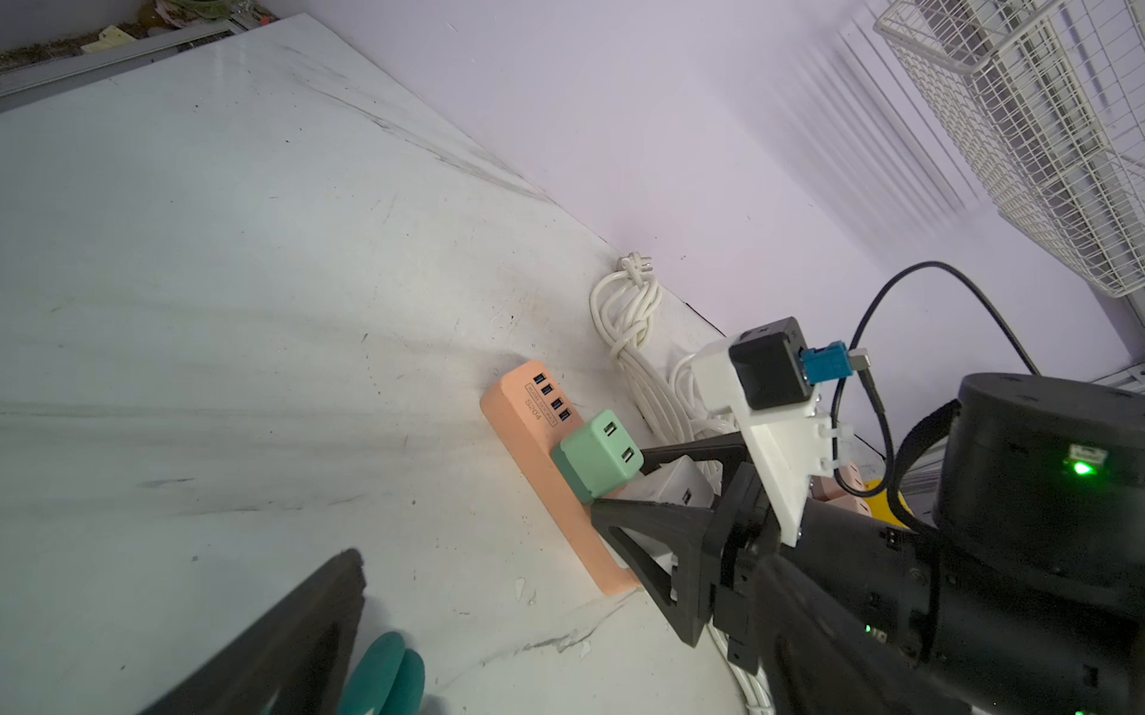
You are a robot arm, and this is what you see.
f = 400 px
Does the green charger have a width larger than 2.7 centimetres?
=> yep
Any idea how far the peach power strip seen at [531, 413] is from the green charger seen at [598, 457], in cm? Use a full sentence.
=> The estimated distance from the green charger seen at [598, 457] to the peach power strip seen at [531, 413] is 6.1 centimetres.
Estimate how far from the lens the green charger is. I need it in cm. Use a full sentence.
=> Seen from the camera, the green charger lies at a depth of 24.2 centimetres.
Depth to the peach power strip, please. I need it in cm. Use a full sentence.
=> The distance from the camera to the peach power strip is 28.0 centimetres.
